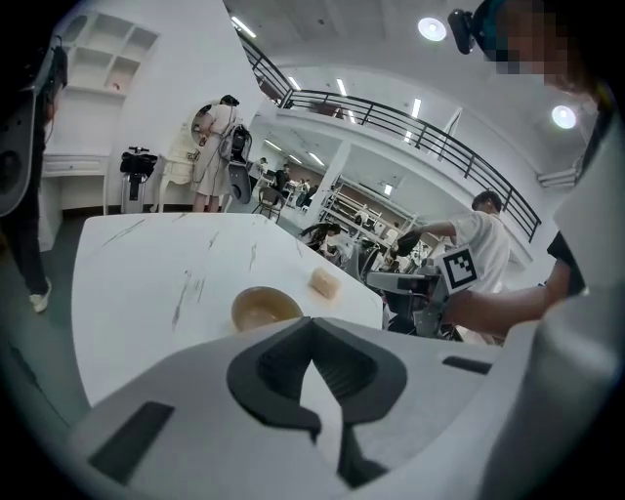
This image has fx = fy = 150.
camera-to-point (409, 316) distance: 22 cm
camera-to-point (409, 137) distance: 255 cm
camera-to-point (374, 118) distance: 280 cm
